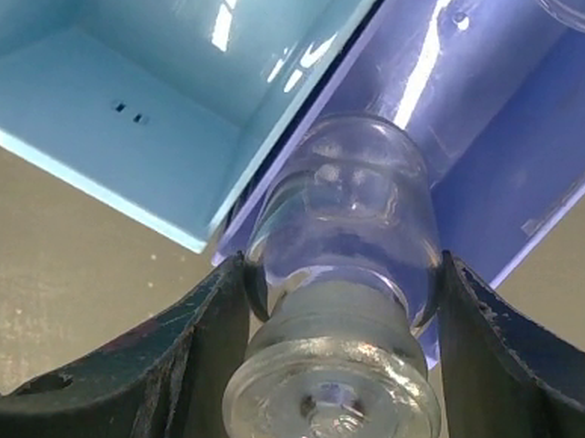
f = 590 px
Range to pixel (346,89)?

About 8.4 in.

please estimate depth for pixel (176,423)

About 3.2 in.

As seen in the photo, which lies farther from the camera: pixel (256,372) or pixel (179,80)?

Pixel (179,80).

